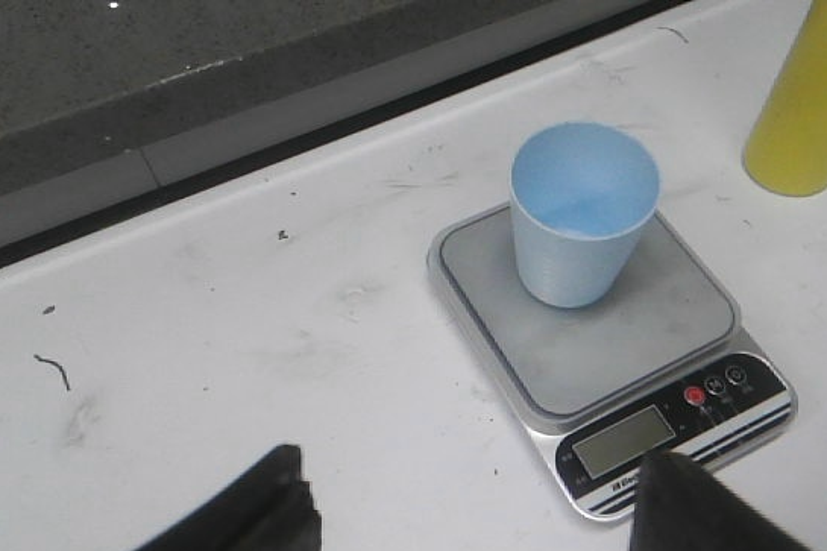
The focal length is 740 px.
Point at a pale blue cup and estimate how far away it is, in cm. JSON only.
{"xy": [584, 182], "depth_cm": 40.0}
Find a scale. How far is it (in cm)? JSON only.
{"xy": [632, 372], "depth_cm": 40.7}
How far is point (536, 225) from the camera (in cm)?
35.1
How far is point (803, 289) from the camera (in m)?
0.48
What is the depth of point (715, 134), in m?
0.55
